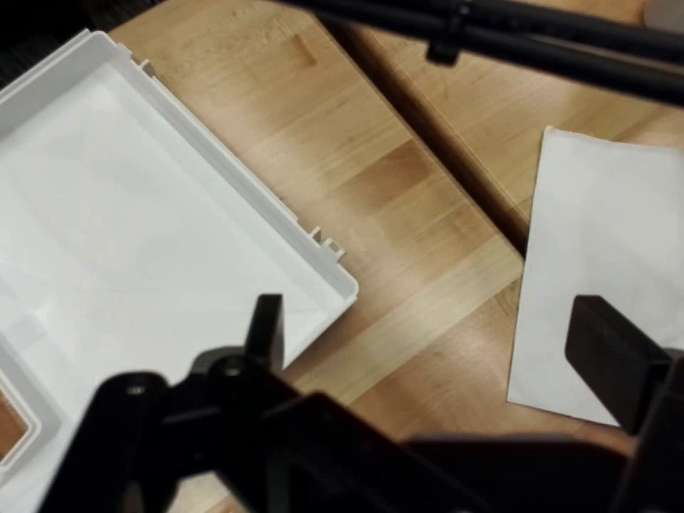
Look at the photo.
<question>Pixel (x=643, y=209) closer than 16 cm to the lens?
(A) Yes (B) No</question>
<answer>(B)</answer>
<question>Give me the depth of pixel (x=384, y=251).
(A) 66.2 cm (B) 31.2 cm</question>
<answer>(B)</answer>
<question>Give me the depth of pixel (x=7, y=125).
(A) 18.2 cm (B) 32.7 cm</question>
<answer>(B)</answer>
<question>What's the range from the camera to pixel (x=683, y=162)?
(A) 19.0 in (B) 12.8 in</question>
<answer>(B)</answer>
